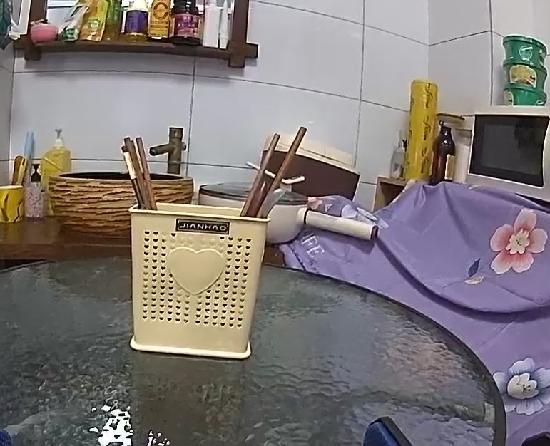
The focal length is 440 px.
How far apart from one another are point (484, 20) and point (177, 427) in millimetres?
1531

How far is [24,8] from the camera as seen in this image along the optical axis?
3.780ft

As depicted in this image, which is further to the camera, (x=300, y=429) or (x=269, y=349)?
(x=269, y=349)

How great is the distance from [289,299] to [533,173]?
0.77m

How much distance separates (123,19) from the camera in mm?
1205

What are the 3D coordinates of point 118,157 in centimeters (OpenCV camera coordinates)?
(-49.4, -22.4, 134.0)

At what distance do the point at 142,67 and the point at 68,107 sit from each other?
0.894 feet

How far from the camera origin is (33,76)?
1216 millimetres

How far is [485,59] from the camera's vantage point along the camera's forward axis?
1.29 meters

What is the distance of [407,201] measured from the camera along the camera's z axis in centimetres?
132.7

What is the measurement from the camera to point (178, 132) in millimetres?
1298

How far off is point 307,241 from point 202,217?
68.0 cm

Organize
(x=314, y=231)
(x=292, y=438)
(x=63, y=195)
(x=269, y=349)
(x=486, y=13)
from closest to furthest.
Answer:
(x=292, y=438) < (x=269, y=349) < (x=63, y=195) < (x=314, y=231) < (x=486, y=13)

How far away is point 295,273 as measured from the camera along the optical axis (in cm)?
87.8

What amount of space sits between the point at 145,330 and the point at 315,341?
218 millimetres

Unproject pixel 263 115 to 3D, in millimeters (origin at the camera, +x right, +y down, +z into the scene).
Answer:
(-29, -366, 1458)

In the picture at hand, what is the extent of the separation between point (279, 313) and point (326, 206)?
56.0 cm

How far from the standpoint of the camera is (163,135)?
4.505 feet

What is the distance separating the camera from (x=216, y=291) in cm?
45.0

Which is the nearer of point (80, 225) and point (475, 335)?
point (475, 335)

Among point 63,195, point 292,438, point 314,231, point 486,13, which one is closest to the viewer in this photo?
point 292,438

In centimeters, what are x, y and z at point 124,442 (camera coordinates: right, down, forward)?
(-11.2, 16.7, 29.1)

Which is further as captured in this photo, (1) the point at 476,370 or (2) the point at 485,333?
(2) the point at 485,333
